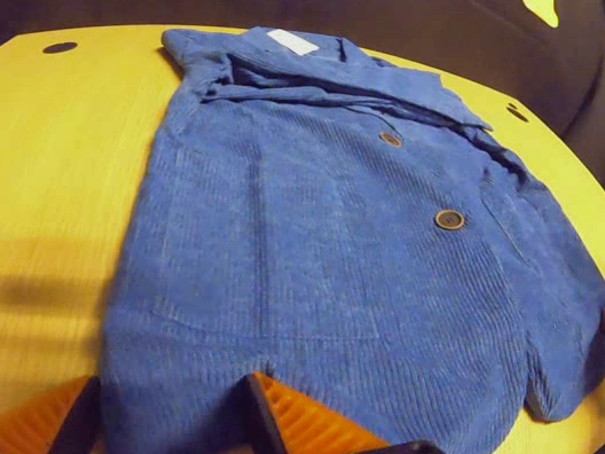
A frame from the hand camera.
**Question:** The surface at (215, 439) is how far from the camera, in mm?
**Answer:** 126 millimeters

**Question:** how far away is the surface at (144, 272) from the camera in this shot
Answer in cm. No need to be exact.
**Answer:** 17 centimeters

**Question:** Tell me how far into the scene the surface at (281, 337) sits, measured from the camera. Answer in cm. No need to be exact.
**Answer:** 17 centimeters

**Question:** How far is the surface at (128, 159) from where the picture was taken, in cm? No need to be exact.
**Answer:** 24 centimeters

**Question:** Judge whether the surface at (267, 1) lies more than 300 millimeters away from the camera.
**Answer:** Yes

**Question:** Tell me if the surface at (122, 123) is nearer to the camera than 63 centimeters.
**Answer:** Yes

